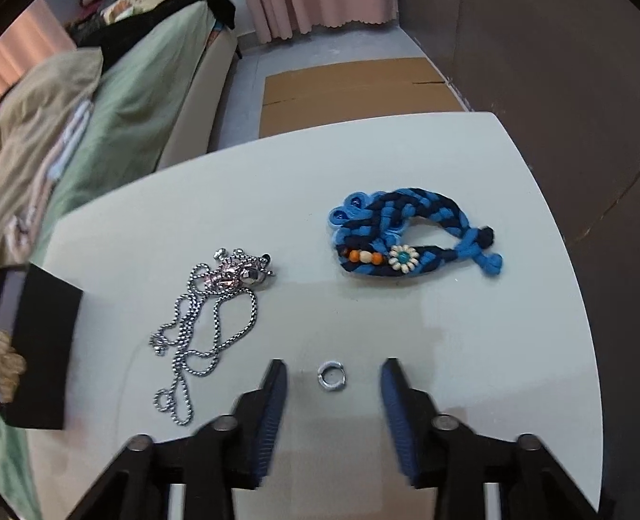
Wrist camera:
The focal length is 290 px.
[request] distance from camera to point x=115, y=239?
A: 0.20 meters
B: 0.42 meters
C: 0.04 meters
D: 0.09 meters
[reply] A
[request] Which of these is closer to the viewer: point x=361, y=128 or point x=330, y=514?
A: point x=361, y=128
B: point x=330, y=514
[reply] B
[request] From the camera's point of view, how much farther is point x=314, y=116 than point x=266, y=261?
A: 0.74 meters
B: 1.15 meters
[reply] A
